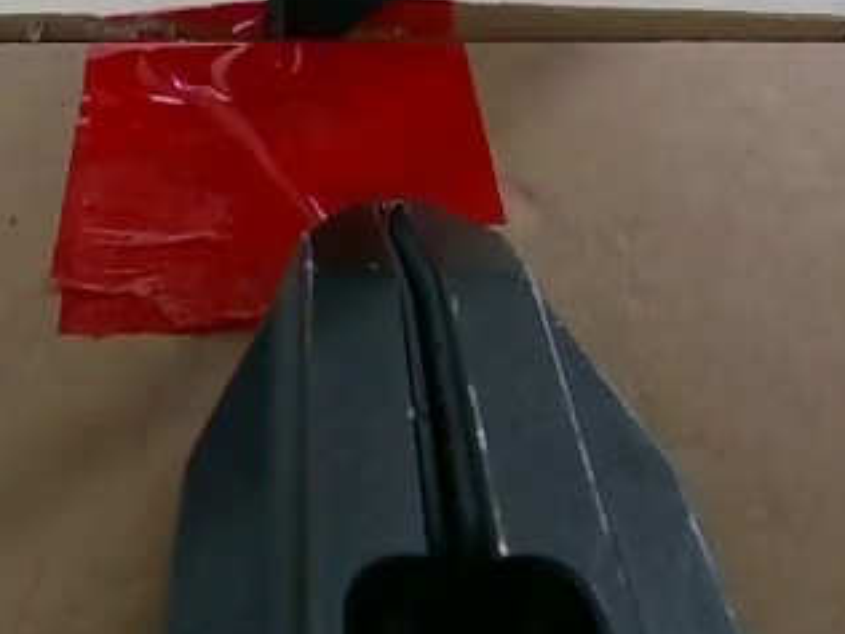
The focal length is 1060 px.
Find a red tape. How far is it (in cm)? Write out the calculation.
Location: (215, 145)
Opposite edges: (66, 201), (484, 142)
Span in the image = √((484 − 66)² + (201 − 142)²) = 422 px
True span ≈ 4.5 cm
Depth = focal length × true span ÷ span in the image = 1060 × 4.5 ÷ 422 = 11.3 cm
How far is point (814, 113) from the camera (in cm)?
11.6
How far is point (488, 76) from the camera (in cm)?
11.9
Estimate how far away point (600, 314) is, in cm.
10.2
